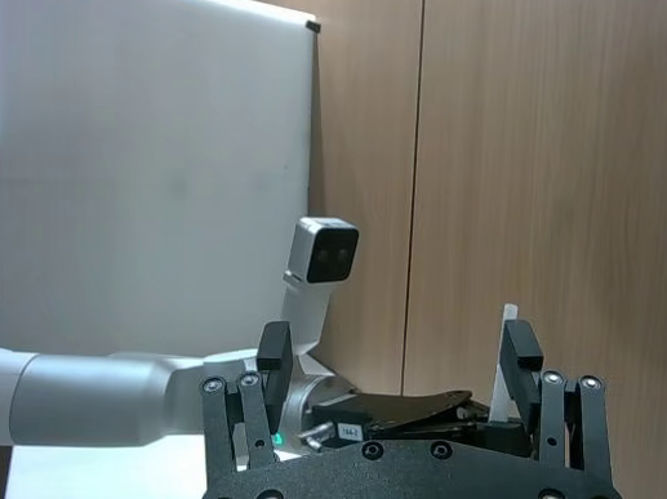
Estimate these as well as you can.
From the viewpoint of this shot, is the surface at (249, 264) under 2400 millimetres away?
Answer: yes
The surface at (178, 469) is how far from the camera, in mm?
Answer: From where the picture was taken, the surface at (178, 469) is about 667 millimetres away.
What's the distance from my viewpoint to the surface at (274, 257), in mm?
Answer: From where the picture was taken, the surface at (274, 257) is about 1053 millimetres away.
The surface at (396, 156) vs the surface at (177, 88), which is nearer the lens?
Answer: Between the surface at (396, 156) and the surface at (177, 88), the one closer to the camera is the surface at (396, 156).
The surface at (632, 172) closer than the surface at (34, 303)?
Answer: yes
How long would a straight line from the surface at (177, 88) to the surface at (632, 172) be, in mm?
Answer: Measured point to point, the surface at (177, 88) and the surface at (632, 172) are 762 millimetres apart.
